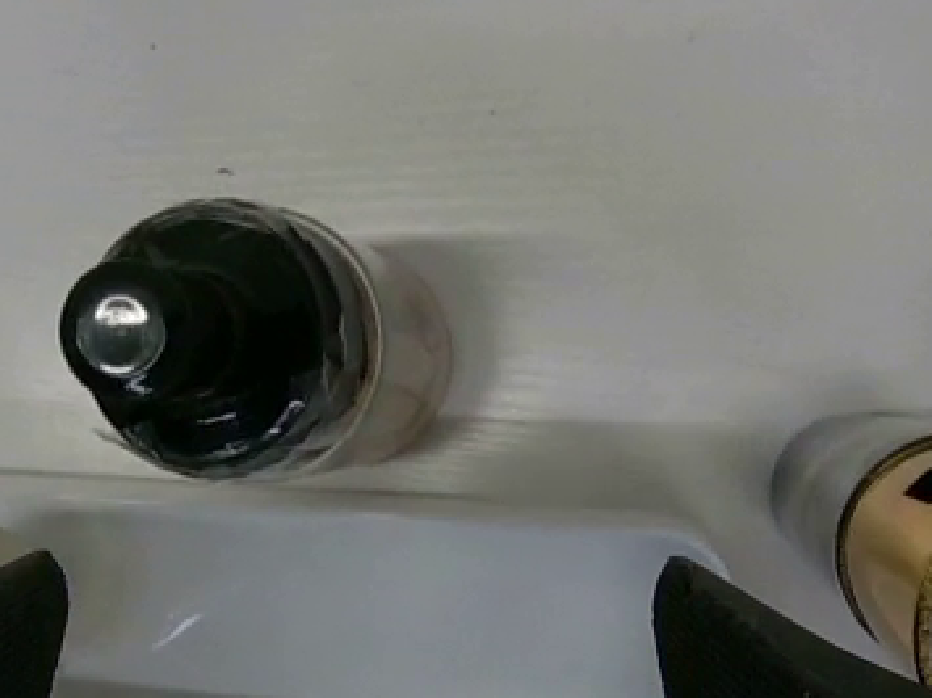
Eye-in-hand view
The side offset from the fingertips to the wider brown bottle at pixel (221,337) works out to 2.7 cm left.
The gold collar at pixel (883,523) lies to the gripper's right.
In the gripper's forward direction, the gap from the tips to the wider brown bottle at pixel (221,337) measures 5.7 cm.
Along where the gripper points, the separation between its tips and the gold collar at pixel (883,523) is 0.6 cm.
